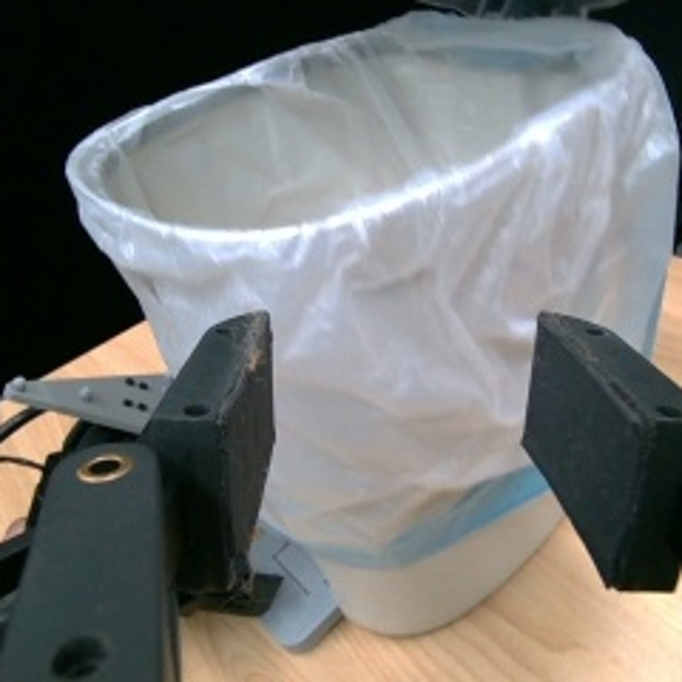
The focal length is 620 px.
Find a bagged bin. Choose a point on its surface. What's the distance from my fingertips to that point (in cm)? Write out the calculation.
Where the fingertips would meet: pixel (400, 376), depth ≈ 11.2 cm
Bagged bin: pixel (390, 285), depth ≈ 16.9 cm
Forward = object depth − fingertip depth = 16.9 − 11.2 = 5.7 cm
Right of the fingertips ≈ 0.2 cm
Down from the fingertips ≈ -2.2 cm
Straight-line distance = √(forward² + right² + down²) = √(5.7² + 0.2² + (-2.2)²) = 6.1 cm
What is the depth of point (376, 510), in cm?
22.3
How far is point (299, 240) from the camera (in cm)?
15.8
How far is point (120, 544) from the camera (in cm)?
5.9
